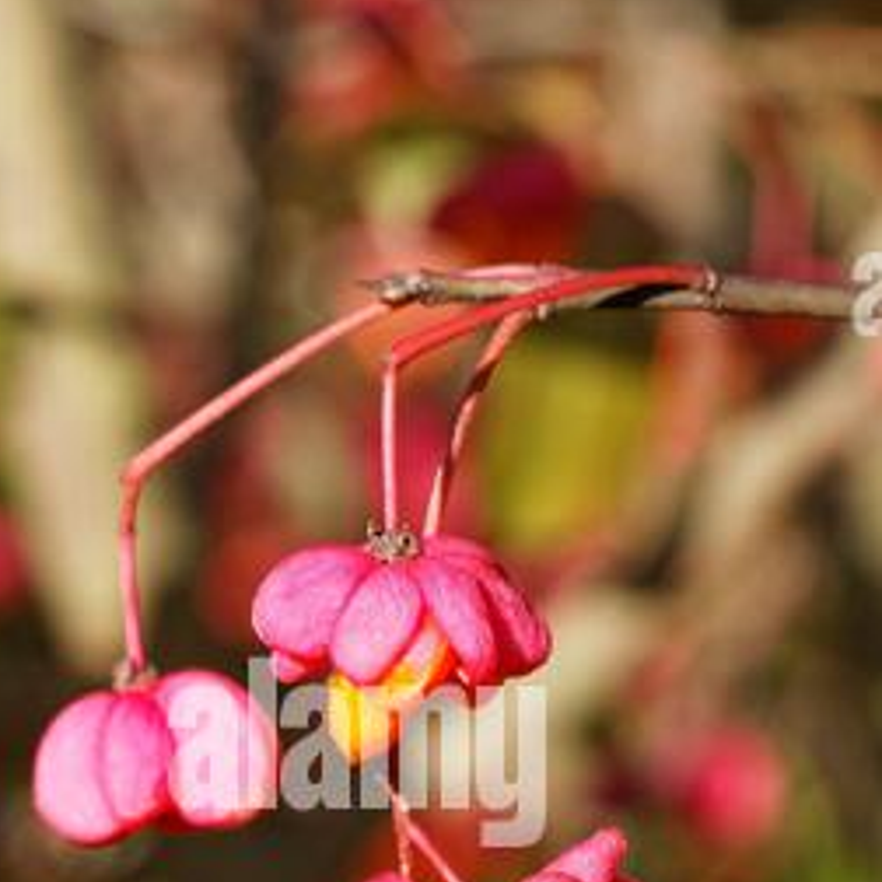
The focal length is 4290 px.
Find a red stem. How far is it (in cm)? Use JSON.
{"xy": [187, 439], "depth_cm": 22.2}
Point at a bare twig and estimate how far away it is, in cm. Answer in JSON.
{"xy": [624, 299], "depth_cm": 21.8}
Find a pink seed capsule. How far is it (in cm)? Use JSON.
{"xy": [103, 768], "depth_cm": 23.6}
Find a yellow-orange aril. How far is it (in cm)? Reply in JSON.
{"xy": [386, 698], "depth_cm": 22.6}
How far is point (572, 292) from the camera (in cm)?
21.3
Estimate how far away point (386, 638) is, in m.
0.223
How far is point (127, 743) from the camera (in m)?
0.237
